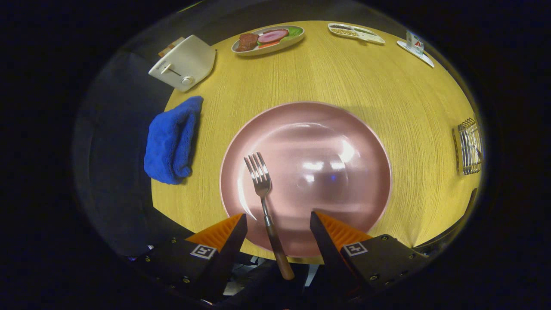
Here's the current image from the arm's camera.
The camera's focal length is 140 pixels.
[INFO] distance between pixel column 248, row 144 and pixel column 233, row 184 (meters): 0.053
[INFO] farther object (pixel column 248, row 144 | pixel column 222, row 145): pixel column 222, row 145
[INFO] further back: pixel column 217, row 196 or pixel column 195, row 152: pixel column 195, row 152
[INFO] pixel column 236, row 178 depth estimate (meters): 0.152
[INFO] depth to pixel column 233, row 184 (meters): 0.149
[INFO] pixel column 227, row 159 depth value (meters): 0.143
